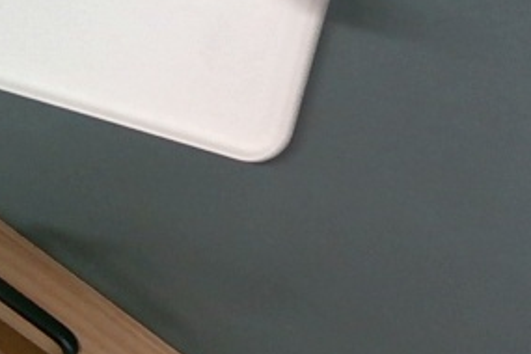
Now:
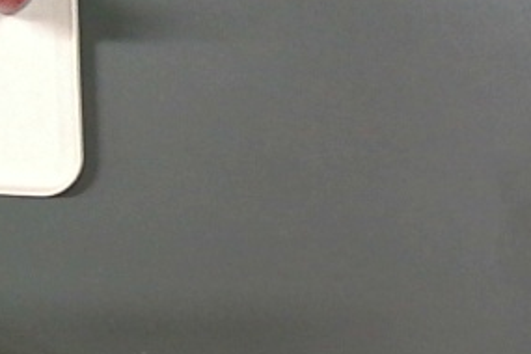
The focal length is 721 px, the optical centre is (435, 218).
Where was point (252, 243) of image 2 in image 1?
[426, 251]
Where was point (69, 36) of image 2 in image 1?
[310, 11]
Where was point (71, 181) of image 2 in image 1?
[271, 153]
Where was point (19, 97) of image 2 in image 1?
[240, 56]
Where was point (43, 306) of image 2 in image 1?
[204, 262]
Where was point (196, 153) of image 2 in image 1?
[399, 155]
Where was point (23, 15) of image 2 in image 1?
out of view
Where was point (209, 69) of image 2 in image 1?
[436, 80]
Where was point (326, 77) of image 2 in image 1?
out of view
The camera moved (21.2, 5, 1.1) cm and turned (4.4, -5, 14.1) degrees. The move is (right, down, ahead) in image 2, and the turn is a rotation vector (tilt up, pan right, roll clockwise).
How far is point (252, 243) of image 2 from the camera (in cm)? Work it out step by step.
Same point in image 1: (426, 251)
Lens distortion: small
With the camera's turn undone = (426, 251) rotated by (-4.4, 5, -14.1) degrees = (504, 300)
Shift in x = 504 − 252 = 252 px
Pixels from centre = 504 − 435 = 69 px
Depth = (focal length × move right − pixels from centre × move ahead) ÷ shift = (721 × 21.2 − 69 × 1.1) ÷ 252 = (15285.2 − 75.9) ÷ 252 = 15209.3 ÷ 252 = 60.4 cm
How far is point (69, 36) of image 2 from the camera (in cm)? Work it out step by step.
Same point in image 1: (310, 11)
Lens distortion: small
With the camera's turn undone = (310, 11) rotated by (-4.4, 5, -14.1) degrees = (337, 99)
Shift in x = 337 − 69 = 268 px
Pixels from centre = 337 − 435 = -98 px
Depth = (focal length × move right − pixels from centre × move ahead) ÷ shift = (721 × 21.2 − (-98) × 1.1) ÷ 268 = (15285.2 − (-107.8)) ÷ 268 = 15393 ÷ 268 = 57.4 cm
